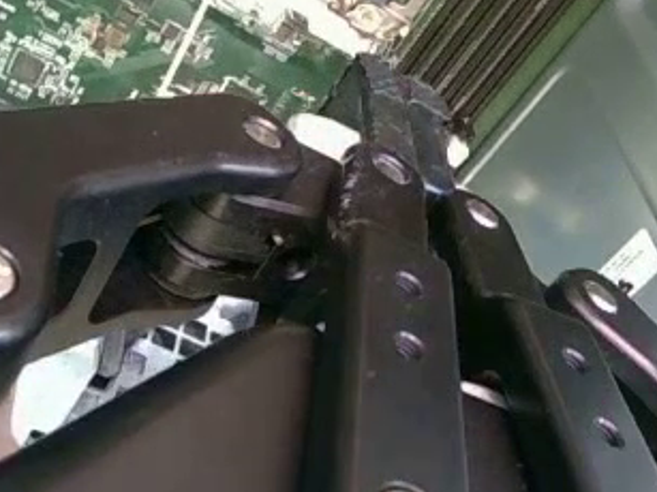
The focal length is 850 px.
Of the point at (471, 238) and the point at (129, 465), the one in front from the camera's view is the point at (129, 465).
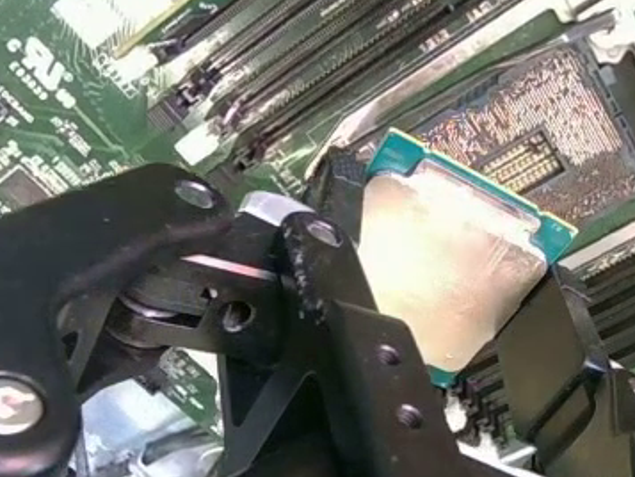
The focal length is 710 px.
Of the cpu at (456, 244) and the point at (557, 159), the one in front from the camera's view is the cpu at (456, 244).
